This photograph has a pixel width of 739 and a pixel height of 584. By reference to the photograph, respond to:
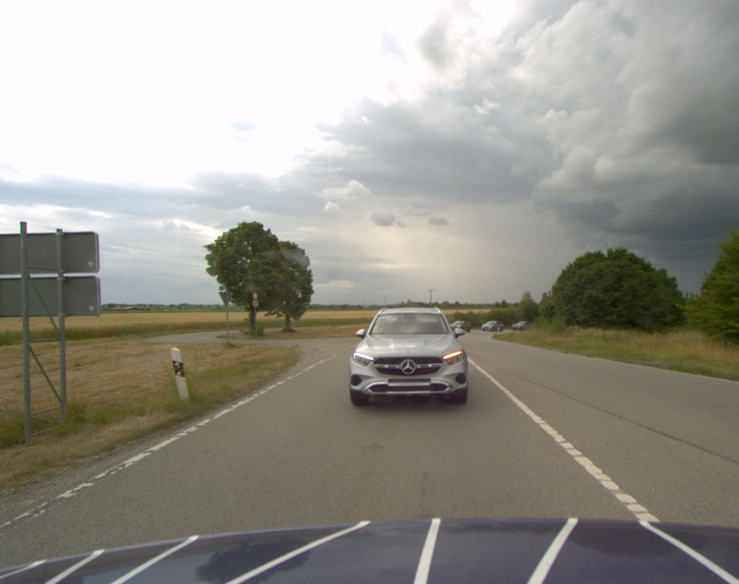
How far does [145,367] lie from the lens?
49.1 feet

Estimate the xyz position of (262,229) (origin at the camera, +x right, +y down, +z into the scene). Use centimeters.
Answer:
(-743, -444, 3180)

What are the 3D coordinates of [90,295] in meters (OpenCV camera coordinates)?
(-3.91, 0.09, 6.62)

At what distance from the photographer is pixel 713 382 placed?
841cm

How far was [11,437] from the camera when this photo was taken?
647 centimetres

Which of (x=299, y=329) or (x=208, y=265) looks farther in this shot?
(x=299, y=329)

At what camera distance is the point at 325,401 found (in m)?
7.78

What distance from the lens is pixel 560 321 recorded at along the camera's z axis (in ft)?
107

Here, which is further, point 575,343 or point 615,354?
point 575,343

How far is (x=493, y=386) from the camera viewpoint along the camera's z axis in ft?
27.9

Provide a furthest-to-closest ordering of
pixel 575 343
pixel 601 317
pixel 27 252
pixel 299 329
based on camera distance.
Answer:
pixel 299 329, pixel 601 317, pixel 575 343, pixel 27 252

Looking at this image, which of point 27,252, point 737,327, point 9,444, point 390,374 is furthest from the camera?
point 737,327

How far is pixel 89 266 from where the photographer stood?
6658 millimetres

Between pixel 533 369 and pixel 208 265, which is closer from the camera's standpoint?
pixel 533 369

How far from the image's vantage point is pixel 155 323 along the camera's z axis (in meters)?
39.6

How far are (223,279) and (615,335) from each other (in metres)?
26.7

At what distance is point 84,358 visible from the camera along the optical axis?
17.7 m

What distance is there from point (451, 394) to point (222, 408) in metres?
4.08

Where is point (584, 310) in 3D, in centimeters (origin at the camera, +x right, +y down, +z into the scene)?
(1732, 149, 2976)

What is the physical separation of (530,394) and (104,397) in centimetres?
893

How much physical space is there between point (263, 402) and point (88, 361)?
12354 mm

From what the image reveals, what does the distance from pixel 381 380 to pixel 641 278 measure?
3215 centimetres

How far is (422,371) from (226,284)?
26.1 metres
